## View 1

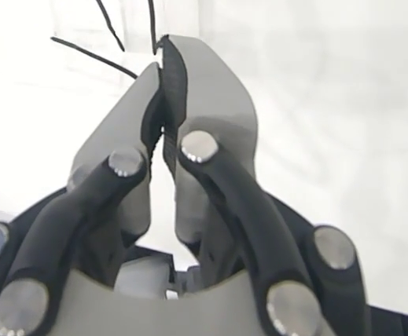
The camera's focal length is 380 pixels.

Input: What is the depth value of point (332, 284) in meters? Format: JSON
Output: {"value_m": 0.071}
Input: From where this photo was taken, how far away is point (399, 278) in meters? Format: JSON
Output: {"value_m": 0.237}
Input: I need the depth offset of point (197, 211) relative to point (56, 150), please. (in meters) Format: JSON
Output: {"value_m": -0.169}
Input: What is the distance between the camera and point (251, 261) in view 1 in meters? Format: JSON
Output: {"value_m": 0.071}
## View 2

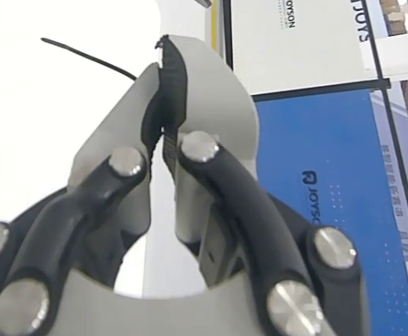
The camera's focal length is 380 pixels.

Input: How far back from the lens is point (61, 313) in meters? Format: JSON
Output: {"value_m": 0.067}
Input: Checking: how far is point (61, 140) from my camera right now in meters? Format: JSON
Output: {"value_m": 0.393}
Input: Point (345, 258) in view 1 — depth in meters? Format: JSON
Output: {"value_m": 0.074}
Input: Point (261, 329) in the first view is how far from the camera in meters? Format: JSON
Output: {"value_m": 0.070}
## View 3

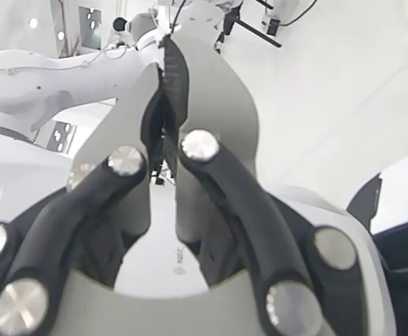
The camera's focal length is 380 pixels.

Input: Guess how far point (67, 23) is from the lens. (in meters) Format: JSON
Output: {"value_m": 5.552}
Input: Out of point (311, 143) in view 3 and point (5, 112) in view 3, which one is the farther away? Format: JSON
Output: {"value": "point (311, 143) in view 3"}
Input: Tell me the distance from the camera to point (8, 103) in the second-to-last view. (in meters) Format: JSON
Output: {"value_m": 0.323}
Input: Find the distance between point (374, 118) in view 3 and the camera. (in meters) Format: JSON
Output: {"value_m": 1.499}
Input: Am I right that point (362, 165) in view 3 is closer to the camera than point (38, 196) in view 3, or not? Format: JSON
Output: {"value": false}
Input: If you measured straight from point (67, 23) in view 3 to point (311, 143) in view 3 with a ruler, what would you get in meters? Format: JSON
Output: {"value_m": 5.167}
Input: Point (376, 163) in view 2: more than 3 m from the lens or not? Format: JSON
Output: {"value": false}
